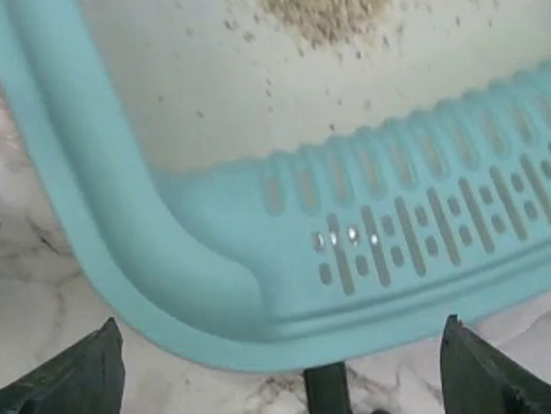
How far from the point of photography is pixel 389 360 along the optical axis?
36.2 cm

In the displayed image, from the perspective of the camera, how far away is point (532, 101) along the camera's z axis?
0.284 meters

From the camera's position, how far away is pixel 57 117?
0.854 ft

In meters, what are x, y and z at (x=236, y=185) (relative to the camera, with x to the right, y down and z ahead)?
(-0.015, -0.008, 0.267)

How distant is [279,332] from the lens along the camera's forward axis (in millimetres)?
255

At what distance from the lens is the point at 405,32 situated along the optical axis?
38.1 cm

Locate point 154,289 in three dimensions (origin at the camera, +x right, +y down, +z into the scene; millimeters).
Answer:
(-45, 31, 256)

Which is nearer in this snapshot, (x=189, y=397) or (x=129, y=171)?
(x=129, y=171)

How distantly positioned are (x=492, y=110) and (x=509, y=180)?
33 millimetres

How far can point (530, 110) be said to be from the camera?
28.2cm

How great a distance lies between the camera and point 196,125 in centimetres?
36.9

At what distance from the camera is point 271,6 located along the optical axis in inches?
14.94

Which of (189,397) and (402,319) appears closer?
(402,319)

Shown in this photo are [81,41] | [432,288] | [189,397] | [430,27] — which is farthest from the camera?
[430,27]

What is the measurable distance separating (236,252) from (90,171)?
0.060 meters

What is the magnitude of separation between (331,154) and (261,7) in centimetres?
13.6

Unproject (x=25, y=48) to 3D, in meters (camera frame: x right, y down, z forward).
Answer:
(-0.094, -0.059, 0.268)

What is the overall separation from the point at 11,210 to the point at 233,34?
5.78 inches

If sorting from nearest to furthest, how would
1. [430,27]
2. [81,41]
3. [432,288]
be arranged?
1. [81,41]
2. [432,288]
3. [430,27]

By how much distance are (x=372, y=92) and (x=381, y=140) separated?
0.105m

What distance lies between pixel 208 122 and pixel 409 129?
12.6 cm

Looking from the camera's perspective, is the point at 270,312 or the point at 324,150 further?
the point at 324,150

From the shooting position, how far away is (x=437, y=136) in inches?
10.95
